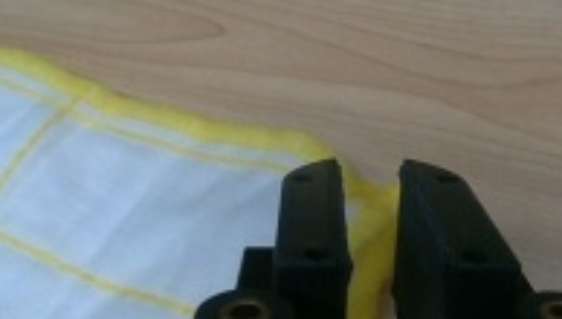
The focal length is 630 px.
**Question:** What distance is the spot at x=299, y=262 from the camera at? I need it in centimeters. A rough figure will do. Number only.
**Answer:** 7

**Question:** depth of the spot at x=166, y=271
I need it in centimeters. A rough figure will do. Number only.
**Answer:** 15

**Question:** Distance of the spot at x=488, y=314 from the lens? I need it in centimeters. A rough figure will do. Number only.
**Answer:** 7

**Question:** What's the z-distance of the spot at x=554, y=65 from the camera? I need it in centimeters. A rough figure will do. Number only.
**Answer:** 16

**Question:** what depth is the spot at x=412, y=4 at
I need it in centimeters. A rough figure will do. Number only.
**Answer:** 18

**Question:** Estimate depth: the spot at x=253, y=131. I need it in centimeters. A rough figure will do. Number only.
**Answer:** 17

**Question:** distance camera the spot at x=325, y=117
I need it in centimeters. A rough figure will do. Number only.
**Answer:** 17

